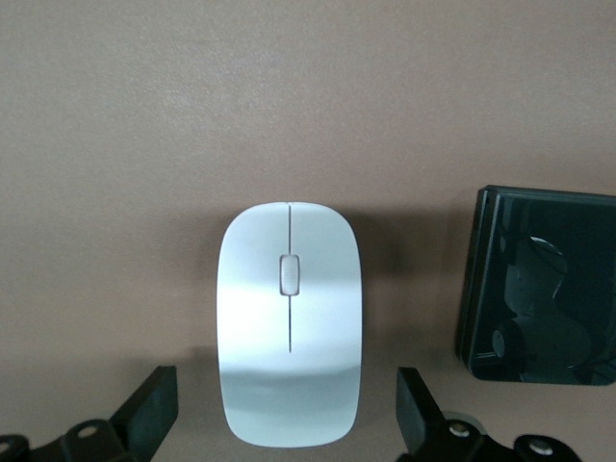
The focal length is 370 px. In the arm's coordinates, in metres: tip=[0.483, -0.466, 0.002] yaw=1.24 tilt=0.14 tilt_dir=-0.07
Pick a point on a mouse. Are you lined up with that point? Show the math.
Mouse: at (289, 332)
Where the gripper would land: (287, 376)
Error right in the image ≈ 0.001 m
Error up in the image ≈ 0.024 m
Image right, in the arm's axes = (cos(yaw), sin(yaw)) = (cos(1.24), sin(1.24)) = (0.325, 0.946)
Image up, in the arm's axes = (-sin(yaw), cos(yaw)) = (-0.946, 0.325)
Move = error right × image right + error up × image up = 0.001 × (0.325, 0.946) + 0.024 × (-0.946, 0.325) = (-0.022, 0.009) m
New position = tip + move = (0.483, -0.466) + (-0.022, 0.009) = (0.461, -0.457) m
Distance to move = √((-0.022)² + 0.009²) = 0.024 m
Lined up (within 0.02 m)? 0.024 ≥ 0.02, so no
